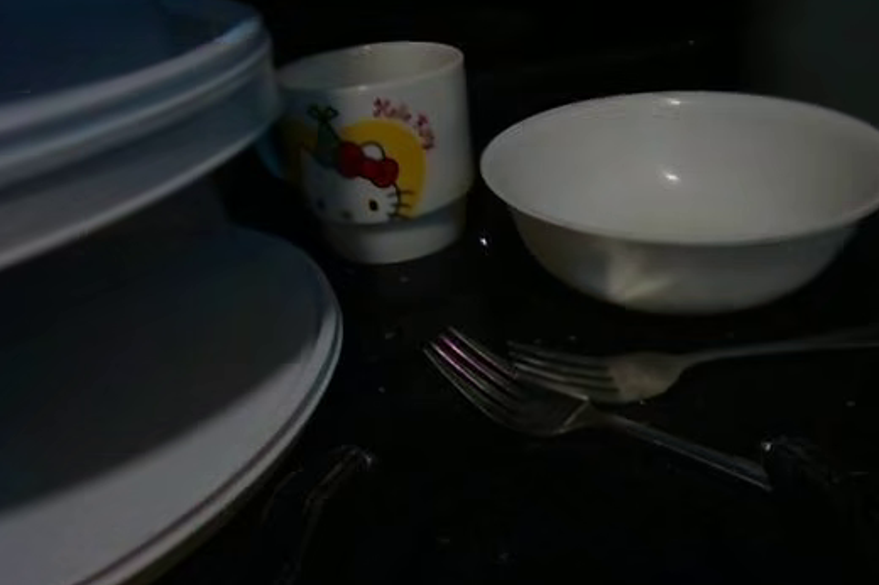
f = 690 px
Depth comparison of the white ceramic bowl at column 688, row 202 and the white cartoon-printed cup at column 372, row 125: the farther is the white ceramic bowl.
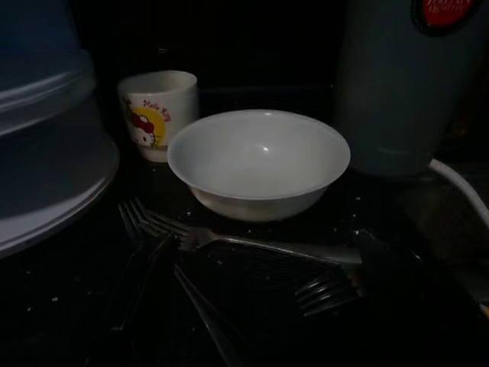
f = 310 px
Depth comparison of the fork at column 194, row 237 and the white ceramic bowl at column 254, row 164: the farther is the white ceramic bowl.
